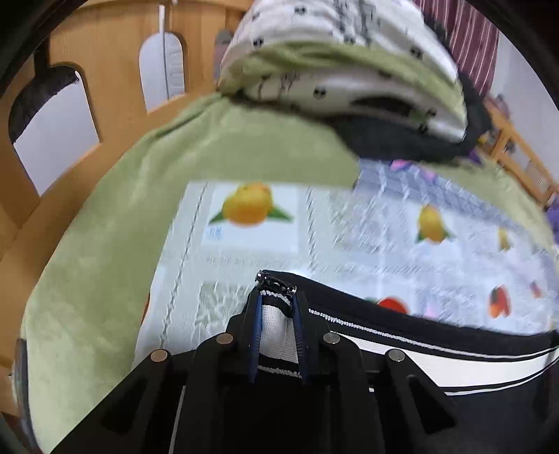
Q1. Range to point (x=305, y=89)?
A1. approximately 355 millimeters

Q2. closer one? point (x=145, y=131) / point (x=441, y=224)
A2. point (x=441, y=224)

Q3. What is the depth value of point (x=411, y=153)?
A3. approximately 352 millimeters

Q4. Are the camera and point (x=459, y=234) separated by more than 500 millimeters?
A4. no

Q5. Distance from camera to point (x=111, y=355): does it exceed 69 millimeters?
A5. yes

